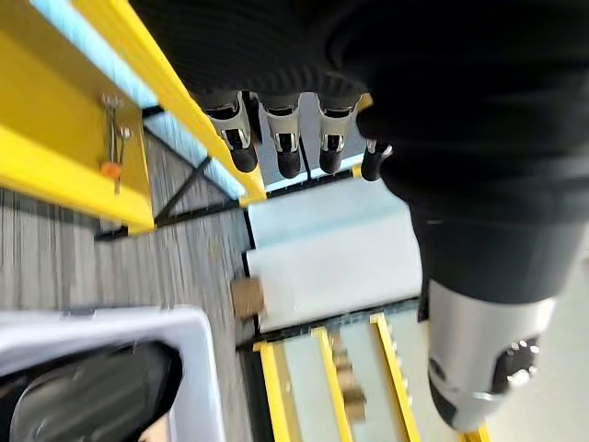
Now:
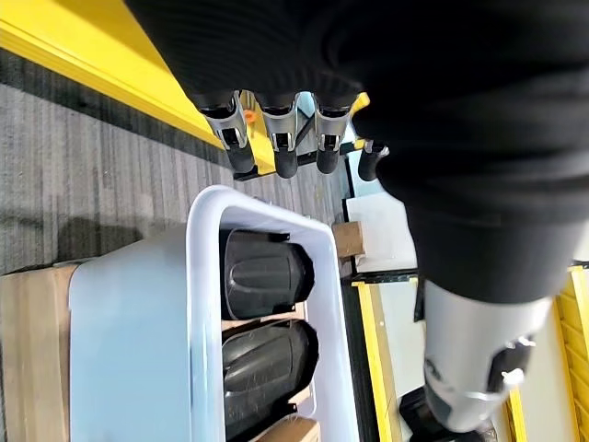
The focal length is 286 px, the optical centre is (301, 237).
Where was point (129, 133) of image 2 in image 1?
out of view
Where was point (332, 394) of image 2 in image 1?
out of view
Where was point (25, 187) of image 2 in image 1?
out of view
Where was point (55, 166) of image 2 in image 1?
out of view
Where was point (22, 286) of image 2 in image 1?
out of view
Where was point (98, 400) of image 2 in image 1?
out of view
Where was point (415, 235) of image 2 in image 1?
on the gripper
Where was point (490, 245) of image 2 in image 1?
on the gripper
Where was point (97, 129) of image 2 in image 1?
out of view
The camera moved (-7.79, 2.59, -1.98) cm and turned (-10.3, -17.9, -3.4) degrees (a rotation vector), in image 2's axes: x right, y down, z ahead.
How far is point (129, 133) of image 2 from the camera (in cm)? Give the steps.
In image 1: out of view, so can't triangulate
Depth by eye ~ 70.4 cm
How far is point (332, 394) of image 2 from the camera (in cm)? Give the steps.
In image 1: out of view, so can't triangulate
Depth by eye ~ 57.9 cm
